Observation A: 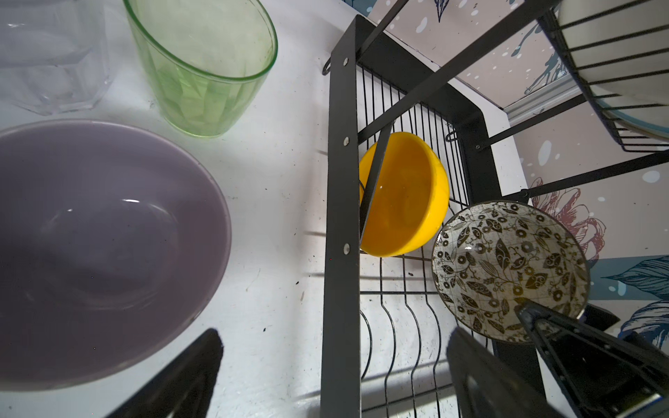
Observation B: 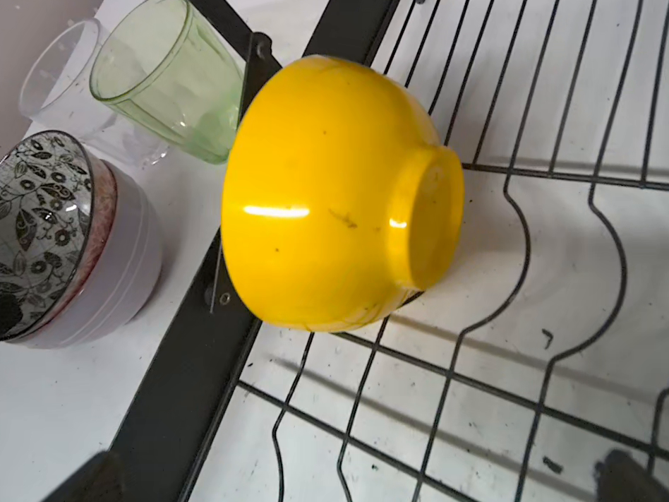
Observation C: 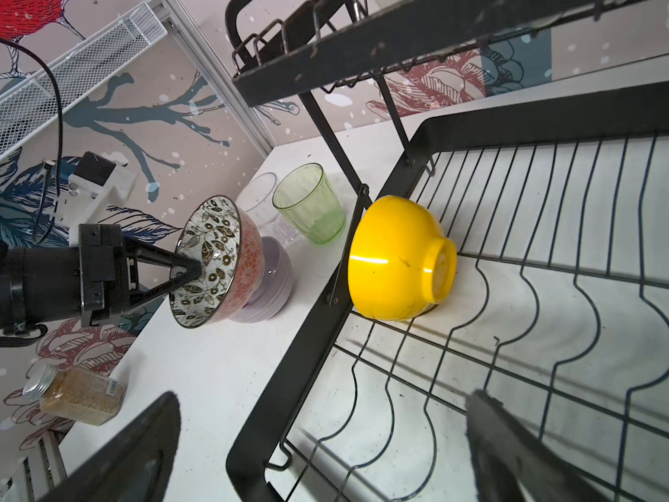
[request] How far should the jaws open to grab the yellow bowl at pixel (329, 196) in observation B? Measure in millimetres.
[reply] 93
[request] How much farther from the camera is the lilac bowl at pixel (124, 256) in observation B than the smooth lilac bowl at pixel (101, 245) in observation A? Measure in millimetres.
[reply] 133
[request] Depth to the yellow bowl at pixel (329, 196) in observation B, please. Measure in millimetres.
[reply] 158
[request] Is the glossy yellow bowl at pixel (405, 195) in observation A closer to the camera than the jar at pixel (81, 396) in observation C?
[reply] yep
